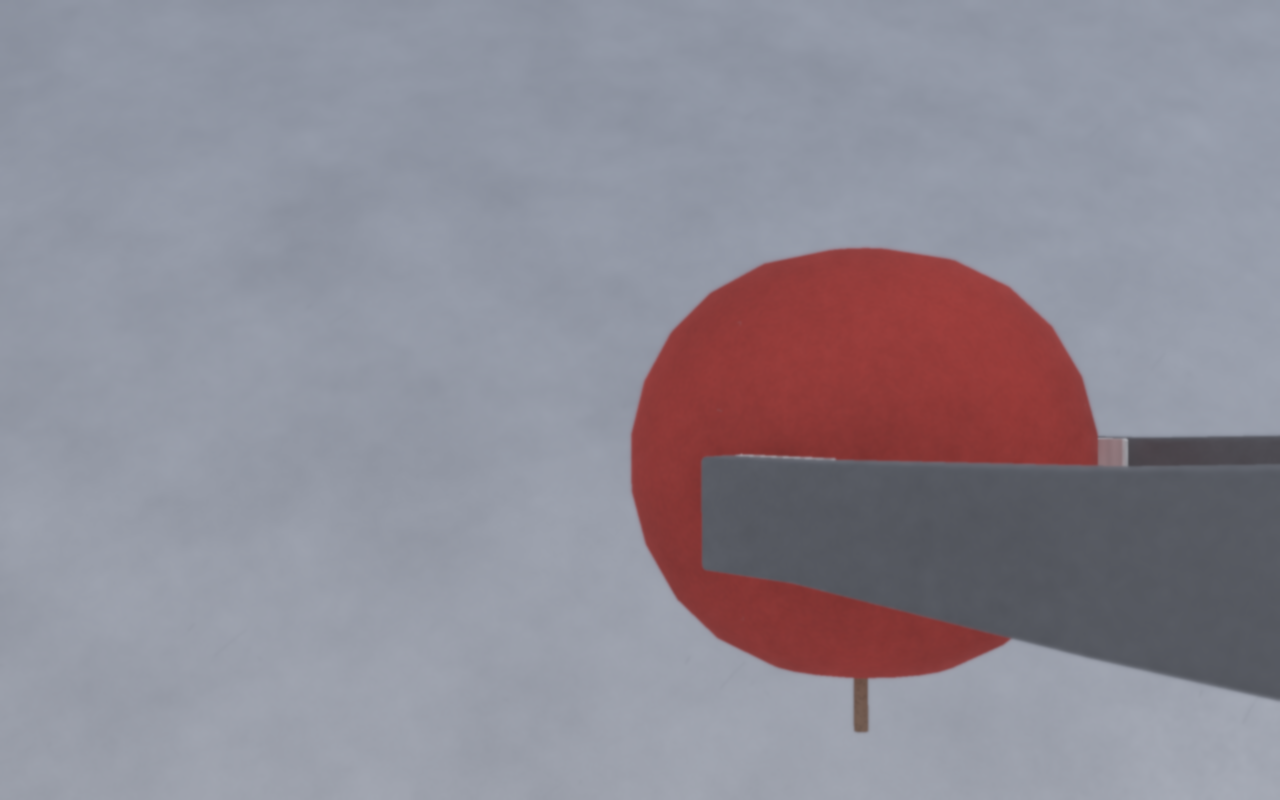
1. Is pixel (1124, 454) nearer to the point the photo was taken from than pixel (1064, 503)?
no
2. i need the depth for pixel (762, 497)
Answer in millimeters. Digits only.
203
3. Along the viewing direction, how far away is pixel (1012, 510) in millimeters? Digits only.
160
